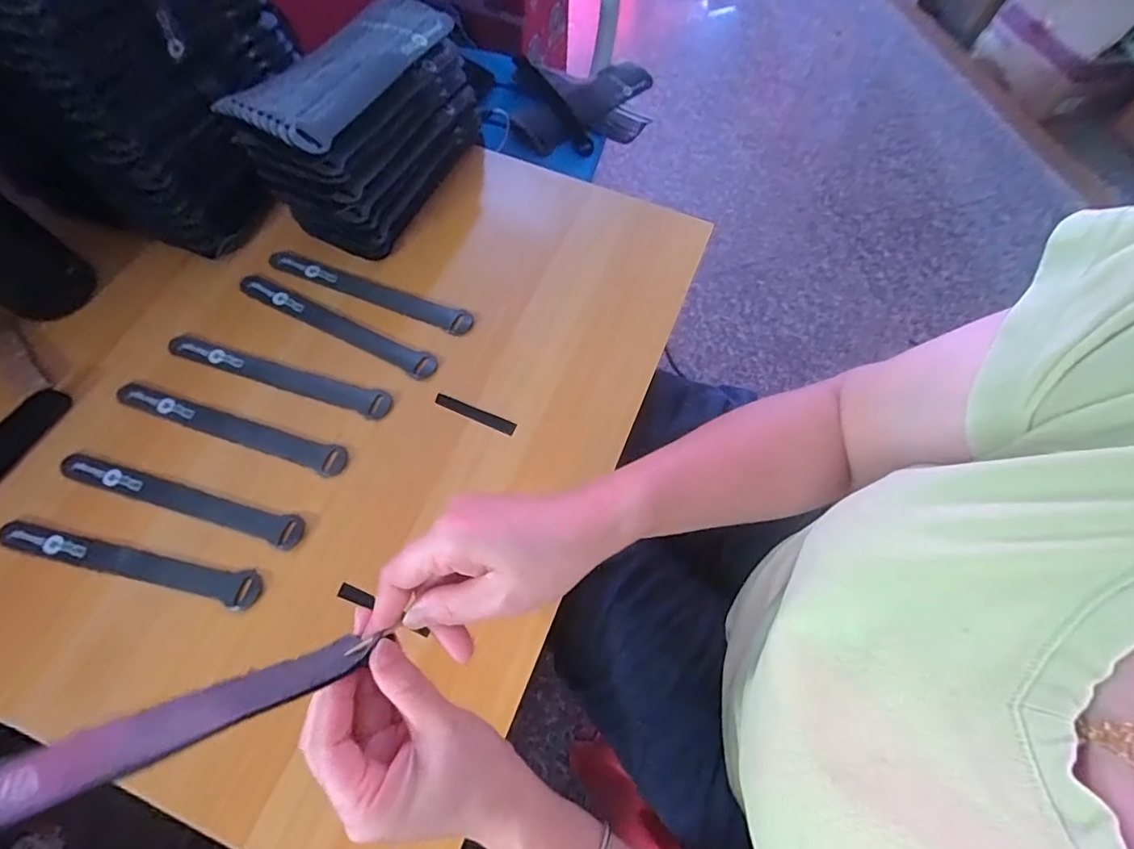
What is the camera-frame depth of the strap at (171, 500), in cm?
39.9
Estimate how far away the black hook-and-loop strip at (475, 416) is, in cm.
42.8
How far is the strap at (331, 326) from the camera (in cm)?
46.0
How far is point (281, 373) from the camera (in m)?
0.439
